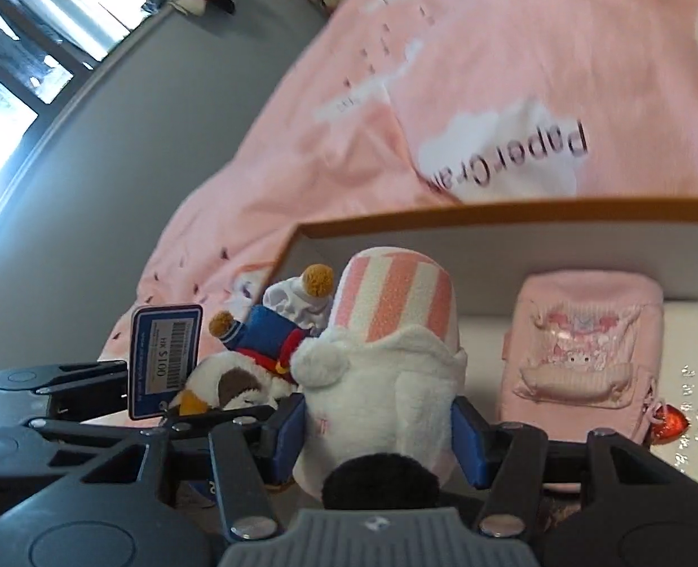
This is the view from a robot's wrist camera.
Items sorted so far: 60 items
> Estimate depth: the spot at (549,412). Give it in cm. Digits only.
18.9
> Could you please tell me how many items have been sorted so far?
So far, 60 items have been sorted.
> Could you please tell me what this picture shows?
A gripper's jaws are on either side of a white plush toy with a pink-and-white striped top, with another plush toy, a pink pouch and pink bedding nearby.
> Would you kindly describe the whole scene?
A dark gripper reaches towards a white plush toy with a striped top, beside another plush toy with a price tag. A pink pouch with a cartoon character on it lies to the right in a shallow, brown-edged box or tray. Behind them is pink bedding with white patches and printed lettering, next to a grey wall and a bright window.
> Estimate depth: the spot at (454,171). Give it in cm. Digits only.
34.1
> Looking at this photo, what's the depth of the pink-and-white striped hat near (394,296)? Give it in cm. Digits only.
14.5
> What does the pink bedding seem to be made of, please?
Soft woven fabric
